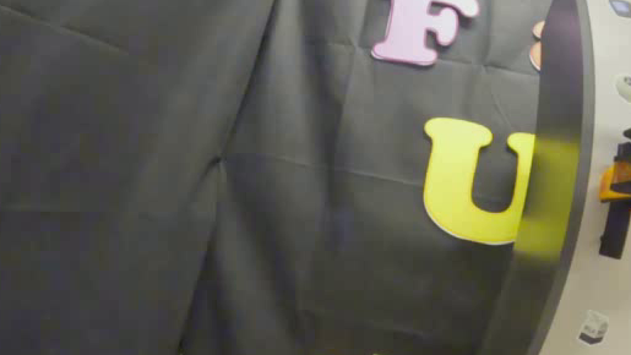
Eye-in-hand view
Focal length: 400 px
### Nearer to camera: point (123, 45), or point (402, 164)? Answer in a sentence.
Looking at point (123, 45) and point (402, 164), what sits nearer the lens is point (123, 45).

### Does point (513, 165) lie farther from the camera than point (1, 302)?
Yes.

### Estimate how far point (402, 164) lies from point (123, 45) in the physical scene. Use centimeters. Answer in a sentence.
Measured in 3D, the distance from point (123, 45) to point (402, 164) is 81.0 cm.

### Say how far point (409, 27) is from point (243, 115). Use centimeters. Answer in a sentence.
From point (409, 27) to point (243, 115) it is 63.8 cm.

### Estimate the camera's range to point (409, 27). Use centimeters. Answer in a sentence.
Measured from the camera, point (409, 27) is 118.8 cm away.

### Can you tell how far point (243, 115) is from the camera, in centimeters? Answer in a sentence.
Measured from the camera, point (243, 115) is 118.7 cm away.

